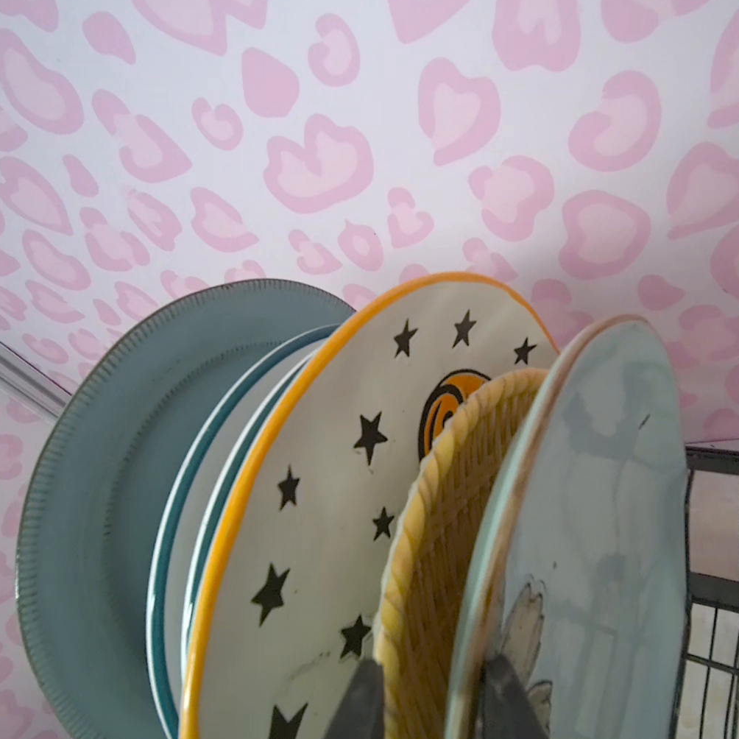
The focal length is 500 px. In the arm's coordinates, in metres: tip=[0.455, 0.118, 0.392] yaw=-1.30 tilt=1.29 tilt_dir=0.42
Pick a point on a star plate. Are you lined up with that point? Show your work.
Star plate: at (338, 511)
Spot straight below the gripper: (451, 707)
Offset right in the picture ≈ -0.032 m
Offset up in the picture ≈ 0.052 m
Picture right, in the arm's axes = (cos(yaw), sin(yaw)) = (cos(-1.30), sin(-1.30)) = (0.267, -0.964)
Picture up, in the arm's axes = (-sin(yaw), cos(yaw)) = (0.964, 0.267)
Move = offset right × picture right + offset up × picture up = -0.032 × (0.267, -0.964) + 0.052 × (0.964, 0.267) = (0.042, 0.045) m
Target = tip + move = (0.455, 0.118) + (0.042, 0.045) = (0.497, 0.163) m
Length of the move = √(0.042² + 0.045²) = 0.062 m
Lined up (within 0.02 m)? 0.062 ≥ 0.02, so no
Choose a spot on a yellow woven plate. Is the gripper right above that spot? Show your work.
Yellow woven plate: at (436, 534)
Spot straight below the gripper: (451, 707)
Offset right in the picture ≈ 0.004 m
Offset up in the picture ≈ 0.029 m
Picture right, in the arm's axes = (cos(yaw), sin(yaw)) = (cos(-1.30), sin(-1.30)) = (0.267, -0.964)
Picture up, in the arm's axes = (-sin(yaw), cos(yaw)) = (0.964, 0.267)
Move = offset right × picture right + offset up × picture up = 0.004 × (0.267, -0.964) + 0.029 × (0.964, 0.267) = (0.029, 0.004) m
Target = tip + move = (0.455, 0.118) + (0.029, 0.004) = (0.484, 0.122) m
Length of the move = √(0.029² + 0.004²) = 0.029 m
Lined up (within 0.02 m)? 0.029 ≥ 0.02, so no
